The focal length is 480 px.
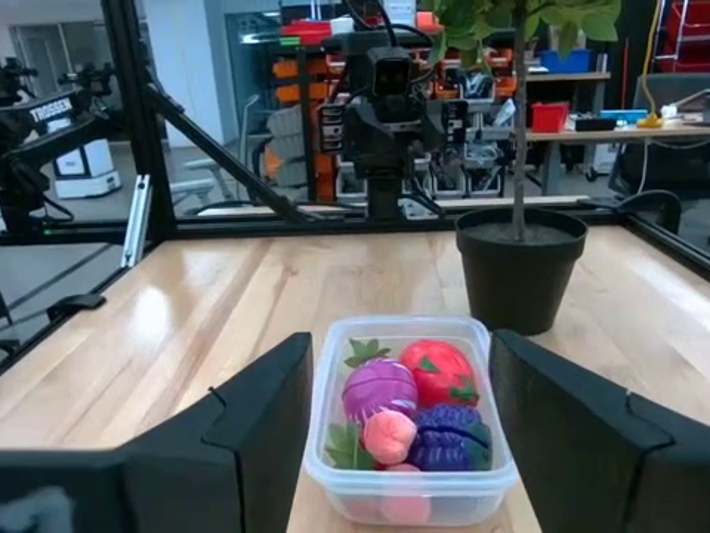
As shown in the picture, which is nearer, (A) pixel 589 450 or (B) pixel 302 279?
(A) pixel 589 450

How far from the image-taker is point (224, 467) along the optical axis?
5.5 cm

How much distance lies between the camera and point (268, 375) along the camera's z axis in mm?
81

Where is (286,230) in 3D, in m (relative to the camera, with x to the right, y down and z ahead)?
(-0.081, -0.043, 0.564)

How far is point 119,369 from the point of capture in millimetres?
349

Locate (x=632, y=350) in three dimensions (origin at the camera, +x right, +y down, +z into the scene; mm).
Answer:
(202, 61, 346)

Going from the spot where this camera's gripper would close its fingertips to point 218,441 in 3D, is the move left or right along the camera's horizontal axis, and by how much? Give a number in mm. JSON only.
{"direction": "left", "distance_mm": 27}

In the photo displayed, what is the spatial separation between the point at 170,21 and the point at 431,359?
13.163 ft

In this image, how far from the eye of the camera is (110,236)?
1.927 feet

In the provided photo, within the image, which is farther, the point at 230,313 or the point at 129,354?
the point at 230,313

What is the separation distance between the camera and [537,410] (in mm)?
82

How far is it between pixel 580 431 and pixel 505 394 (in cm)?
2.5

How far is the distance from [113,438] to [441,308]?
0.259 metres

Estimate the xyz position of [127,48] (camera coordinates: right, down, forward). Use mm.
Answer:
(-293, -281, 610)

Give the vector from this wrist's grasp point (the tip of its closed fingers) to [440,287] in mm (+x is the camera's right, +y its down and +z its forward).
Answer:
(67, 1, 326)

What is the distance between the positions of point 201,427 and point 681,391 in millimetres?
339

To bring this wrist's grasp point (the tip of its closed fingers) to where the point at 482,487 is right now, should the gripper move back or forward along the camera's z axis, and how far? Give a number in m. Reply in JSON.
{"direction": "forward", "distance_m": 0.100}

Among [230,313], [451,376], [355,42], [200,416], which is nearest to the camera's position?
[200,416]

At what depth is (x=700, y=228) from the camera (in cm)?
235.0

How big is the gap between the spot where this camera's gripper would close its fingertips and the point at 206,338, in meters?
0.301

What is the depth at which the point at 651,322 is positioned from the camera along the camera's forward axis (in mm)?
377

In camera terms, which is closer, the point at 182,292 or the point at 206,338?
the point at 206,338

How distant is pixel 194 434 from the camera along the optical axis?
61mm

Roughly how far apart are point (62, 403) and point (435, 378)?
24.9 cm

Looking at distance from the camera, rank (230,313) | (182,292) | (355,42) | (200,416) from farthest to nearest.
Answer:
1. (355,42)
2. (182,292)
3. (230,313)
4. (200,416)

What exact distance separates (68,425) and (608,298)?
0.421 m

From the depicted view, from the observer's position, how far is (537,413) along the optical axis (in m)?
0.082
